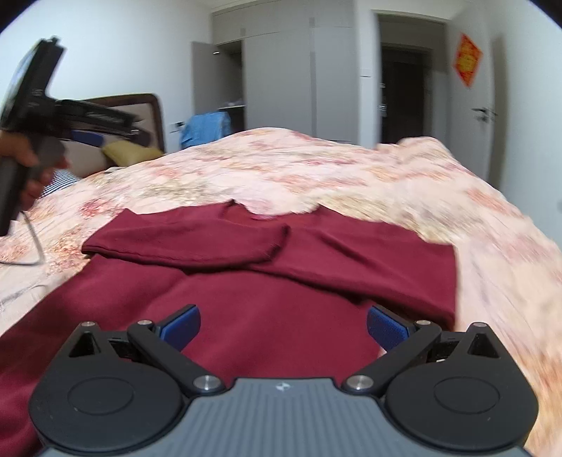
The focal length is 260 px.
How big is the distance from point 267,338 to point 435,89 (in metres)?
4.191

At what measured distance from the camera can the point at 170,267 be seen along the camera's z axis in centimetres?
30.8

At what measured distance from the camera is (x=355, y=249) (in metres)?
0.303

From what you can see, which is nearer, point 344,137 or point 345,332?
point 345,332

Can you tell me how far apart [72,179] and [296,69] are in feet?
7.850

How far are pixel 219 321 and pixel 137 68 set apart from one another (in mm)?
2606

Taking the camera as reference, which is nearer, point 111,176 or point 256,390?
point 256,390

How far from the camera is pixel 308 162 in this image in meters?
0.915

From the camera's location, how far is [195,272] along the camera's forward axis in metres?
0.303

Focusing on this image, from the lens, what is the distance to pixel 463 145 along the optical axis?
1849 millimetres

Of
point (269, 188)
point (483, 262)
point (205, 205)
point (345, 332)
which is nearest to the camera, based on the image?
point (345, 332)

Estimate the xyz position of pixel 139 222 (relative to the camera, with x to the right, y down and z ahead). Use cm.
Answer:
(-26.5, -4.2, 42.4)

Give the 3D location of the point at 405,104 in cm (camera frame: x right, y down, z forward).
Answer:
(191.8, -222.5, 337.8)

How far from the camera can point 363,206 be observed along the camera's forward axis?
472 mm

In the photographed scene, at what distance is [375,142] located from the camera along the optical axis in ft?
8.123

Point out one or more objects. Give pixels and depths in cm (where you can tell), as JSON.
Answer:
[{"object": "bed", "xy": [316, 176]}, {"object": "shirt", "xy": [267, 316], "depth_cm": 21.5}]

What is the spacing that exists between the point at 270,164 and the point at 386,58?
147.68 inches

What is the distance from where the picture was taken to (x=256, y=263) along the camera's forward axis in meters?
0.294
